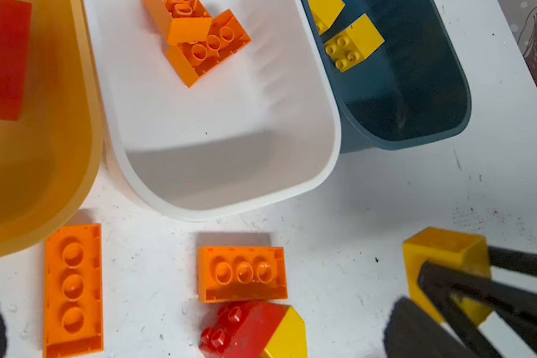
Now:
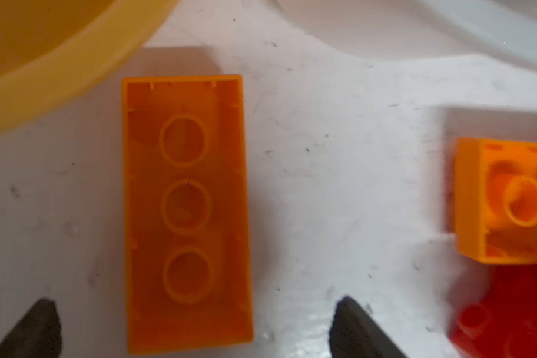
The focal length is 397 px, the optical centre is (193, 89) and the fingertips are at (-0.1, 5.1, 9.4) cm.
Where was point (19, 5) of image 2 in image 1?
out of view
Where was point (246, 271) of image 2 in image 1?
[101, 317]
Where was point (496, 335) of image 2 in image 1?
[209, 335]
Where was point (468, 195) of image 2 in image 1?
[201, 273]
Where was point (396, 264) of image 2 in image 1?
[174, 312]
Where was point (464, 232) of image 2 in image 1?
[200, 291]
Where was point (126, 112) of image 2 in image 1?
[47, 243]
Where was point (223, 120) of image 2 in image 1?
[92, 244]
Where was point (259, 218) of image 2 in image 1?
[108, 293]
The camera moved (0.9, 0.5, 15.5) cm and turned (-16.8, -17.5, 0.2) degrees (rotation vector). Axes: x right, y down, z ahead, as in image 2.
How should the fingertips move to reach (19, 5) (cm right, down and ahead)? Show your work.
Same point in image 1: out of view, so can't triangulate
Depth by eye: about 11.1 cm
Right of the camera: about -4.9 cm
Down from the camera: about -2.2 cm
From the fingertips = (right, down, depth) - fingertips = (-4.9, -2.2, 11.1) - (-0.1, 5.1, 9.4) = (-4.8, -7.3, 1.7) cm
Would the fingertips close on that exact spot? no
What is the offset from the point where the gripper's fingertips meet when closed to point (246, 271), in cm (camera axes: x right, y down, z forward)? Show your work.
Same point in image 1: (101, 317)
Lens distortion: small, but non-square pixels can throw off triangulation
Depth by eye: about 10.1 cm
Right of the camera: about 1.4 cm
Down from the camera: about 4.3 cm
From the fingertips = (right, down, depth) - fingertips = (1.4, 4.3, 10.1) - (-0.1, 5.1, 9.4) = (1.5, -0.8, 0.7) cm
Would the fingertips close on that exact spot? maybe
